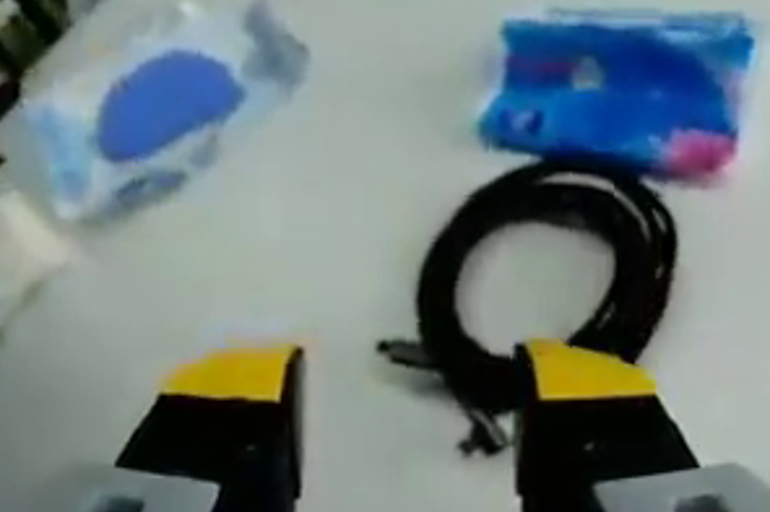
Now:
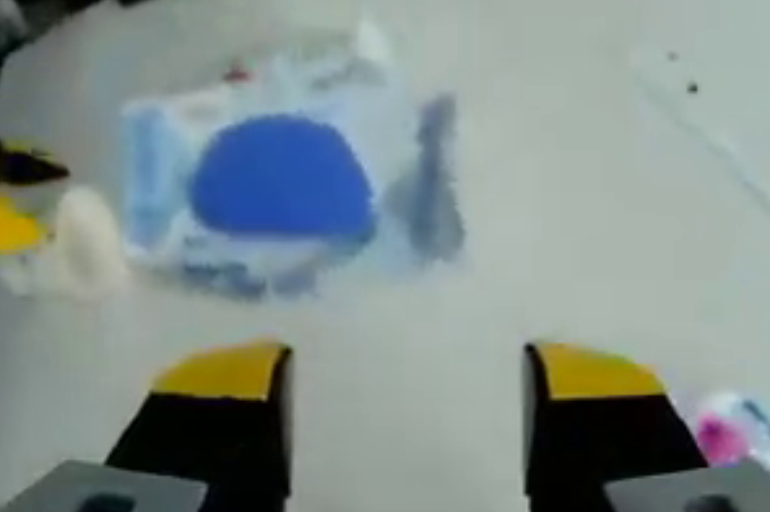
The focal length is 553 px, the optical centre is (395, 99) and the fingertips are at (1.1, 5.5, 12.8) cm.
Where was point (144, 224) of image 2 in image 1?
[69, 183]
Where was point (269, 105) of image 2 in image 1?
[138, 58]
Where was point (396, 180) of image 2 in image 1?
[245, 57]
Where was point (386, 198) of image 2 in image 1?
[242, 70]
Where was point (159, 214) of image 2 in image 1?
[79, 172]
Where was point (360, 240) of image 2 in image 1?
[238, 101]
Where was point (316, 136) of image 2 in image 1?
[179, 59]
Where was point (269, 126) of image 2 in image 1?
[143, 70]
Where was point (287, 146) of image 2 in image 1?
[160, 73]
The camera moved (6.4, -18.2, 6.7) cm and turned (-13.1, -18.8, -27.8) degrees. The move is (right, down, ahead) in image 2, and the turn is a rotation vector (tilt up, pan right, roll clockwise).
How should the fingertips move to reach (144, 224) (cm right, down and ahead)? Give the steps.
Match in image 1: (69, 183)
Lens distortion: too large to triangulate
Depth by eye ≈ 31.0 cm
Right of the camera ≈ -15.5 cm
Down from the camera ≈ 7.8 cm
Offset = (right, down, depth) - fingertips = (-15.5, 7.8, 31.0) - (1.1, 5.5, 12.8) = (-16.6, 2.3, 18.2) cm
Is that point where the fingertips would close? no
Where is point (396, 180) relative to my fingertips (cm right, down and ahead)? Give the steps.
Match in image 1: (245, 57)
Lens distortion: small
With the camera's turn undone = (245, 57) rotated by (13.1, 18.8, 27.8) degrees = (490, -92)
Disparity in y = -92 - 180 = -272 px
Pixels from centre = -92 - 99 = -191 px
Depth = (focal length × move down - pixels from centre × move ahead) / disparity = (553 × (-18.2) - (-191) × 6.7) / (-272) = (-10064.6 - (-1279.7)) / (-272) = -8784.9 / (-272) = 32.3 cm
Right of the camera = (x - centre x) × depth / focal length = (396 - 395) × 32.3 / 553 = 0.1 cm
Down from the camera = (y - centre y) × depth / focal length = (180 - 99) × 32.3 / 553 = 4.7 cm
Offset = (right, down, depth) - fingertips = (0.1, 4.7, 32.3) - (1.1, 5.5, 12.8) = (-1.0, -0.8, 19.5) cm
Is that point where the fingertips would close? no
